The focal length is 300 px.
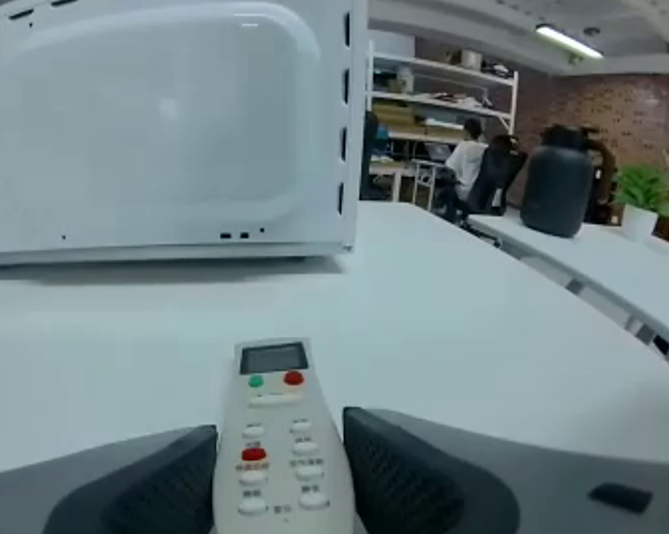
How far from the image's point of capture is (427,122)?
10.804 feet

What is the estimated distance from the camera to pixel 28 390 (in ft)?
0.343

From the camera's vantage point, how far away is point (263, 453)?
8.5 centimetres

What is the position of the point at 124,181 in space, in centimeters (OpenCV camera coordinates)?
(-15.9, -6.7, 18.9)

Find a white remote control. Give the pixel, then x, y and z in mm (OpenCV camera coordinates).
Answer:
(278, 481), at (-14, 64, 76)

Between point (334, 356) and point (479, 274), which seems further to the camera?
point (479, 274)

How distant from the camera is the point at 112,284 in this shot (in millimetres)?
219

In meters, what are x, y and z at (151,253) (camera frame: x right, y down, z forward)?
(-0.156, -0.012, 0.226)

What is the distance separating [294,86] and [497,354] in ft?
0.736

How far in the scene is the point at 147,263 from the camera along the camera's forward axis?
0.262 meters

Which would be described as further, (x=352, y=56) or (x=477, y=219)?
(x=477, y=219)

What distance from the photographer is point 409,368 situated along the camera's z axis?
169mm

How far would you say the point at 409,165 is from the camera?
3379mm

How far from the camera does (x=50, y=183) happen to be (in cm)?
17.0

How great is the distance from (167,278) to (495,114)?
4.395 m

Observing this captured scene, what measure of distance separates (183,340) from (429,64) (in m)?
3.912

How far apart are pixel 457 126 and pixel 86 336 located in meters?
3.926

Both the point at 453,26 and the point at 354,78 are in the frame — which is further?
the point at 453,26
